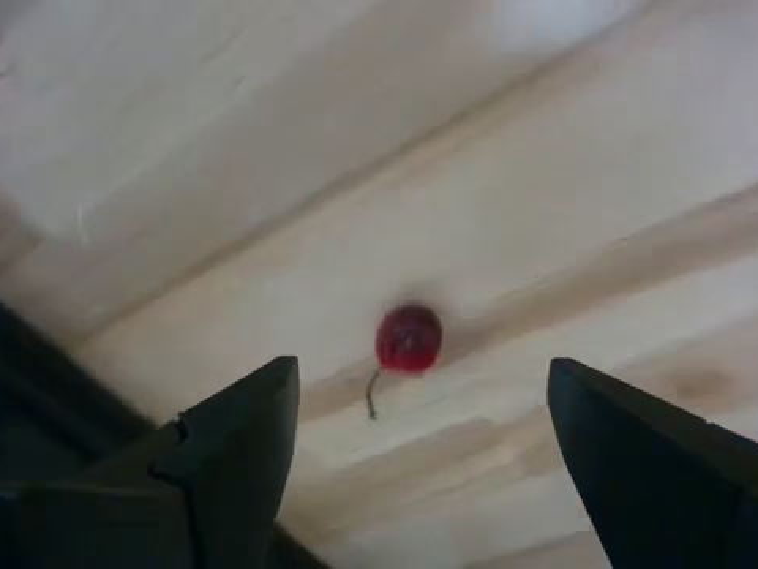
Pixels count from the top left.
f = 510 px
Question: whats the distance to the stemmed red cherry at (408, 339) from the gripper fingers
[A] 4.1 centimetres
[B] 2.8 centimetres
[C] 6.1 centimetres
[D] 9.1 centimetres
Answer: [A] 4.1 centimetres

